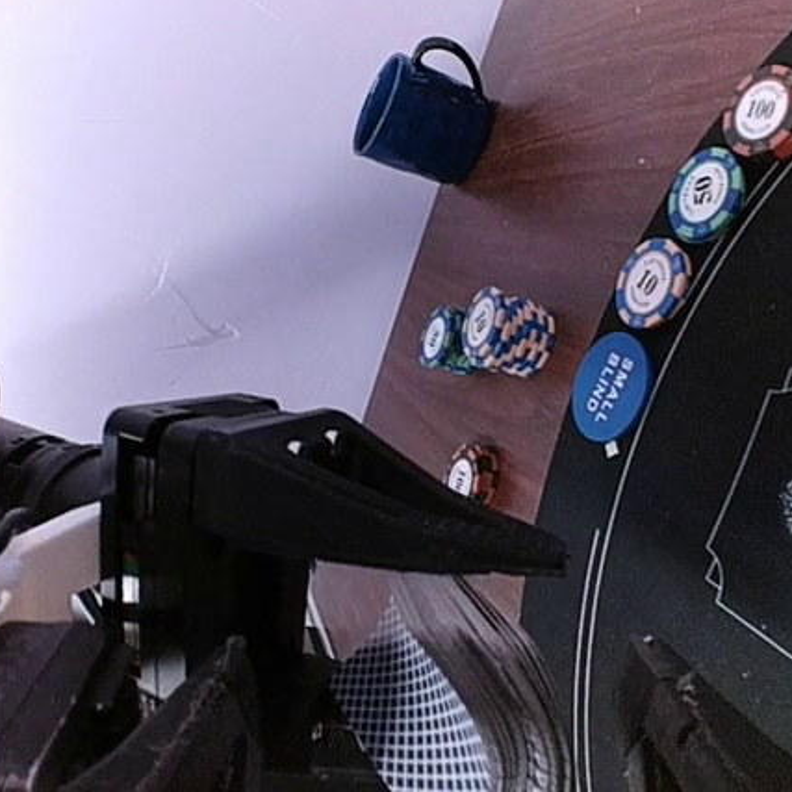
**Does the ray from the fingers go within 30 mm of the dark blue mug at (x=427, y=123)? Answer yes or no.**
No

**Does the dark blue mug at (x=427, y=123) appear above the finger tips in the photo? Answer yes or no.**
Yes

